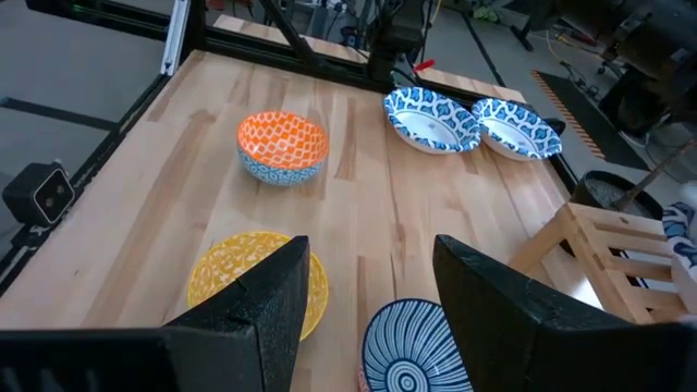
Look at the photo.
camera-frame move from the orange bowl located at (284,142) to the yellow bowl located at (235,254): 19 mm to the left, 138 mm down and 173 mm back
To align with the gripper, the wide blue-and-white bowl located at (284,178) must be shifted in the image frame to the right.
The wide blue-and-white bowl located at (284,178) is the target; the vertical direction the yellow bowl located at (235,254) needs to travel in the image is up.
